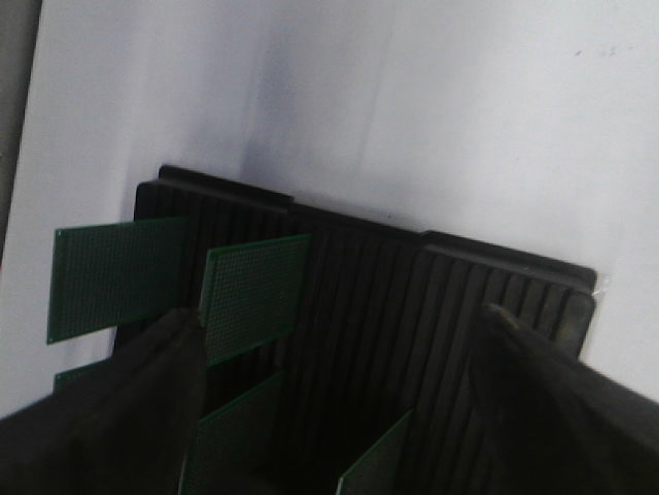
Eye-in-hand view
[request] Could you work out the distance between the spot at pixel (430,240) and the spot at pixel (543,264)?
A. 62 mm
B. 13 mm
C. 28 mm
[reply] A
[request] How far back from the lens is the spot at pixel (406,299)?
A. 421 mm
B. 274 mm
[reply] B
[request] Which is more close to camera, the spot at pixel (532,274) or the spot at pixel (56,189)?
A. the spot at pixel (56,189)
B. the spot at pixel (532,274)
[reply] B
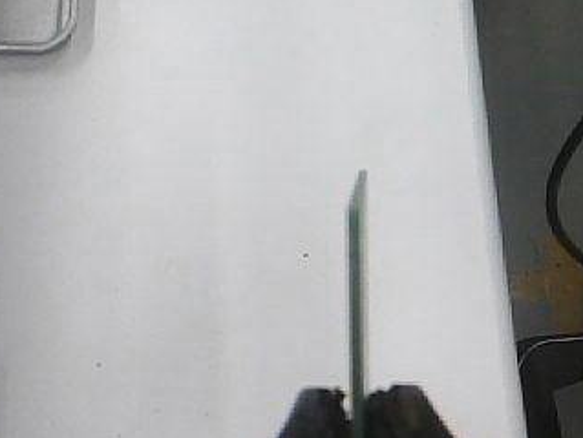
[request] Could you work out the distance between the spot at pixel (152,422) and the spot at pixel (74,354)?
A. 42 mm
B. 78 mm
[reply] A
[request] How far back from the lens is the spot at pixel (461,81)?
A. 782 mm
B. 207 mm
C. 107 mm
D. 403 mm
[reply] D
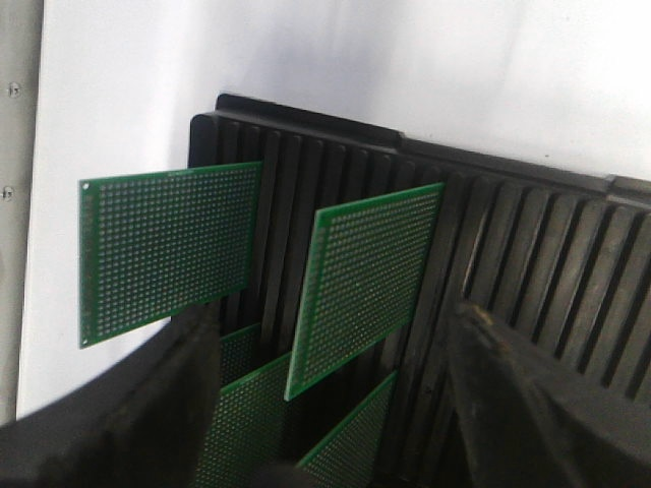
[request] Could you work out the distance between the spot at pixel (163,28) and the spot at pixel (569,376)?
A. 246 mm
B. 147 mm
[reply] A
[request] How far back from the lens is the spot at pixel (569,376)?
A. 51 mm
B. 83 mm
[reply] B
